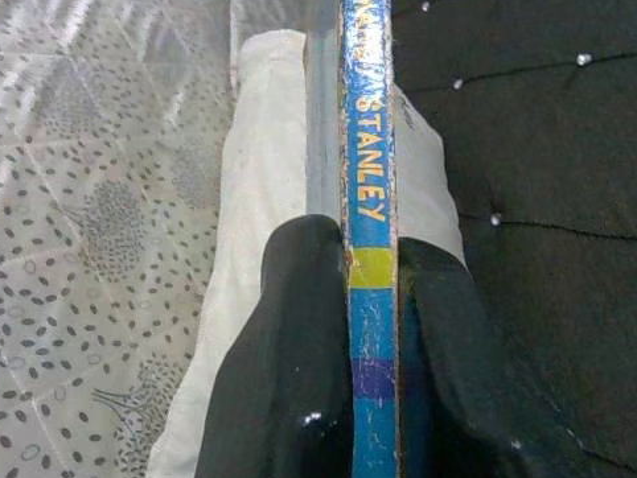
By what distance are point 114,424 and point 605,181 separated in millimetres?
585

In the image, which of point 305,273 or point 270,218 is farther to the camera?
point 270,218

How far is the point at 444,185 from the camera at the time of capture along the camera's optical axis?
2.317ft

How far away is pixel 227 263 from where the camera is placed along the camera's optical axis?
490mm

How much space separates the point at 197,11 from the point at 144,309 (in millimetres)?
505

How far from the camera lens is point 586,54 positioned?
0.727 meters

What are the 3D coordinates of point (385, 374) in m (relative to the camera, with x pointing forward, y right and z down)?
(0.075, 0.009, 0.019)

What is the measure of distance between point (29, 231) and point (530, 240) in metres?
0.559

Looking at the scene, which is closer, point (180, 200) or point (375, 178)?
point (375, 178)

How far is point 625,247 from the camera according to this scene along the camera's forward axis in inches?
23.15

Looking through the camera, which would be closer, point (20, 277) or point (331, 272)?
point (331, 272)

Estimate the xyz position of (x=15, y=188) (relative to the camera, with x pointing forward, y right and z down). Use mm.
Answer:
(451, -253, -43)

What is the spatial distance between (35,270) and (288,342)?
42.8 centimetres

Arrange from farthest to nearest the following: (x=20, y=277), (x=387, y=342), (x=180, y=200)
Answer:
(x=180, y=200)
(x=20, y=277)
(x=387, y=342)

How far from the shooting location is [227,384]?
64 mm

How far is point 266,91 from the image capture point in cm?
65.9

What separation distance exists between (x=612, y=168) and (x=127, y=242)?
0.555m

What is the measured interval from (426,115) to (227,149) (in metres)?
0.427

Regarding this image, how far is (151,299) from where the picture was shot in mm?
500

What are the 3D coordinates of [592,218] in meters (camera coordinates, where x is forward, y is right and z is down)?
(0.630, 0.325, -0.024)

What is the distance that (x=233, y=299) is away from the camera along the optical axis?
0.461 meters

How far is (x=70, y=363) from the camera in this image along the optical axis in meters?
0.418

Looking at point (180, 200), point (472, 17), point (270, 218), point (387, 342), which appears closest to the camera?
point (387, 342)
